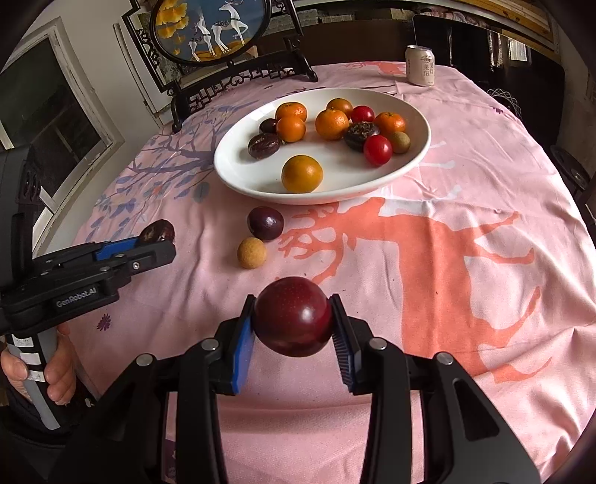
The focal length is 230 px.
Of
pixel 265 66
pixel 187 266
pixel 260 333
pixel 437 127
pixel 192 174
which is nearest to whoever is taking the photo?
pixel 260 333

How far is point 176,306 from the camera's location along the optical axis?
0.595 feet

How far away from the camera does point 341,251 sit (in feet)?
0.576

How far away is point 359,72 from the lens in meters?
0.439

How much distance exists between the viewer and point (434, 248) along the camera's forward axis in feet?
0.502

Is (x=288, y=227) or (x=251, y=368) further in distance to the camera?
(x=288, y=227)

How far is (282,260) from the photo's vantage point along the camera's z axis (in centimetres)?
18.5

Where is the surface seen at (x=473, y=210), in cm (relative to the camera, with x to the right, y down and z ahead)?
(16.1, -3.0, 15.9)

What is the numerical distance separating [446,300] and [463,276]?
24 millimetres

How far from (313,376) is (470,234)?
0.162 metres

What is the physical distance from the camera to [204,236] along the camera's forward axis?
221mm

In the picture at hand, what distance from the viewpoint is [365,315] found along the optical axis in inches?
5.61

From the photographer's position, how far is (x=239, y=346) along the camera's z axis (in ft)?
0.252

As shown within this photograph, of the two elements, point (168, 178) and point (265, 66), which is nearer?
point (168, 178)

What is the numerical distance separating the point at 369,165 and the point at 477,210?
116 millimetres

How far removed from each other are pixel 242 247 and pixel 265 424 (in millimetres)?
131

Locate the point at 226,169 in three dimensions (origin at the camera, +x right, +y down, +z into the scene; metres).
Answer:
(-0.075, -0.080, 0.234)

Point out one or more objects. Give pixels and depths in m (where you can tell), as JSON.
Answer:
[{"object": "dark red plum", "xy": [293, 315], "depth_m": 0.093}, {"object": "full framed deer panel", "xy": [209, 28]}, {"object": "drink can", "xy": [420, 64], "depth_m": 0.302}]
